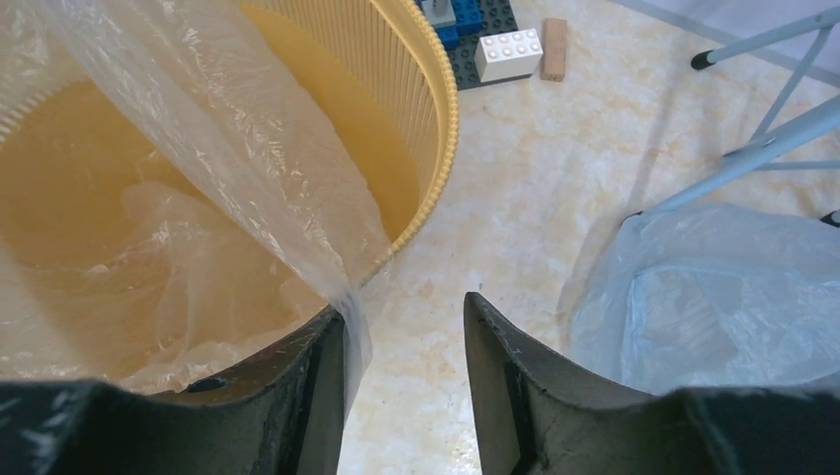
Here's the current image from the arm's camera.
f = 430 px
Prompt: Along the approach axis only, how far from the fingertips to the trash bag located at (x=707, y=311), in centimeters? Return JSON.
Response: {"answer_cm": 10.7}

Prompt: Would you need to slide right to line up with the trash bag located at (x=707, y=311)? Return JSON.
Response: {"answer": true}

